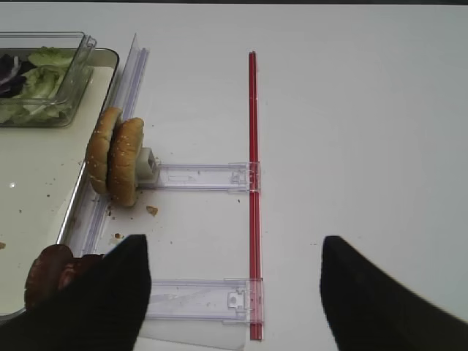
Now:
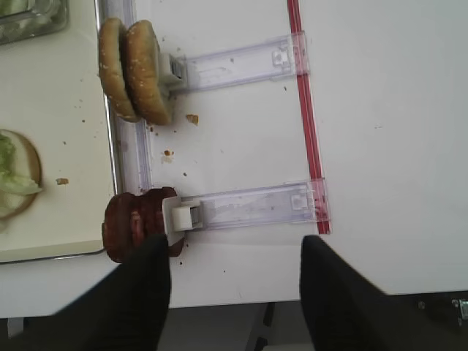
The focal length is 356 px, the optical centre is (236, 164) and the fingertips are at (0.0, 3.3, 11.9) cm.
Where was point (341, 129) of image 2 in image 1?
[282, 240]
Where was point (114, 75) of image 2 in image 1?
[103, 139]
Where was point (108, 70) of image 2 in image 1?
[100, 134]
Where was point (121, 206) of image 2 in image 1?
[59, 253]
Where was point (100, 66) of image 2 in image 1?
[94, 132]
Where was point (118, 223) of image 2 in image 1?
[51, 265]
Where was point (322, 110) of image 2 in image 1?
[267, 223]
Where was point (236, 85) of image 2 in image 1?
[198, 190]
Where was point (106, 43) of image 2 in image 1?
[106, 116]
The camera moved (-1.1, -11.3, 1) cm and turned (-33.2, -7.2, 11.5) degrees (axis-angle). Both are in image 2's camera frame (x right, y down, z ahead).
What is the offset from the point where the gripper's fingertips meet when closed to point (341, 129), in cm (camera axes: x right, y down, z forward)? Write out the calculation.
Match in image 1: (282, 240)
Lens distortion: small
Without the rotation = (282, 240) rotated by (33.2, 7.2, -11.5) degrees = (327, 9)
Shift in y = 9 - 129 = -120 px
Pixels from centre = 9 - 164 = -155 px
Depth = (focal length · move down - pixels from centre · move ahead) / shift = (356 · (-11.3) - (-155) · 1) / (-120) = (-4022.8 - (-155)) / (-120) = -3867.8 / (-120) = 32.2 cm
Right of the camera = (x - centre x) · depth / focal length = (341 - 236) · 32.2 / 356 = 9.5 cm
Down from the camera = (y - centre y) · depth / focal length = (129 - 164) · 32.2 / 356 = -3.2 cm
Offset = (right, down, depth) - fingertips = (9.5, -3.2, 32.2) - (0.0, 3.3, 11.9) = (9.5, -6.5, 20.3) cm
Between the fingers? no
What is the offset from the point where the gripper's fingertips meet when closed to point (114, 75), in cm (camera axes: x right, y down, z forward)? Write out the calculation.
Match in image 1: (103, 139)
Lens distortion: small
Without the rotation = (103, 139) rotated by (33.2, 7.2, -11.5) degrees = (104, -66)
Shift in y = -66 - 75 = -141 px
Pixels from centre = -66 - 164 = -230 px
Depth = (focal length · move down - pixels from centre · move ahead) / shift = (356 · (-11.3) - (-230) · 1) / (-141) = (-4022.8 - (-230)) / (-141) = -3792.8 / (-141) = 26.9 cm
Right of the camera = (x - centre x) · depth / focal length = (114 - 236) · 26.9 / 356 = -9.2 cm
Down from the camera = (y - centre y) · depth / focal length = (75 - 164) · 26.9 / 356 = -6.7 cm
Offset = (right, down, depth) - fingertips = (-9.2, -6.7, 26.9) - (0.0, 3.3, 11.9) = (-9.2, -10.0, 15.0) cm
Between the fingers? no
